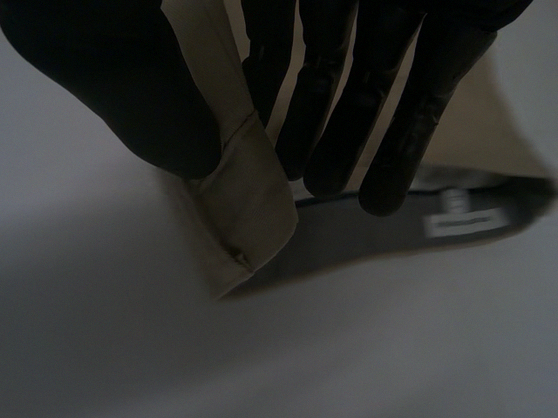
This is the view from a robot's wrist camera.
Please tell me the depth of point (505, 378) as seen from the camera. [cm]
About 34.7 cm.
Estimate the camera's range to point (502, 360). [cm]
About 35.0 cm.
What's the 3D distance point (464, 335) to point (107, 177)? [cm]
About 37.3 cm.
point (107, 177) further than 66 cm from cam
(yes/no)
No.
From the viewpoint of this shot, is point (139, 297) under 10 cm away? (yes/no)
No.
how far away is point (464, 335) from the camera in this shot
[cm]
About 34.5 cm.
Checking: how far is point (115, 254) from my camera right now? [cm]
About 28.6 cm.
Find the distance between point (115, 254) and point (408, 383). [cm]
About 29.3 cm.
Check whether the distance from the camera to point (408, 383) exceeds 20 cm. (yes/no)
Yes.
